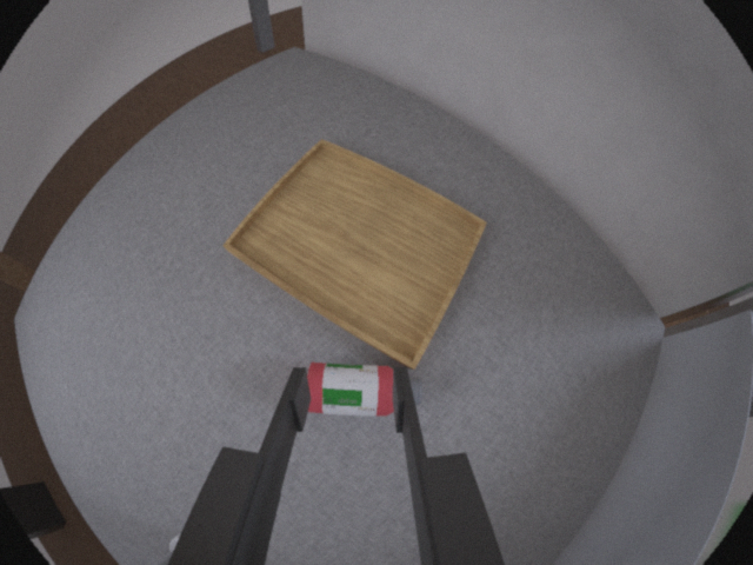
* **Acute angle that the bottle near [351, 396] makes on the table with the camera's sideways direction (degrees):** 2
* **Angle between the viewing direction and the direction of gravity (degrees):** 19
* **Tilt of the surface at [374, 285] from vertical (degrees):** 90
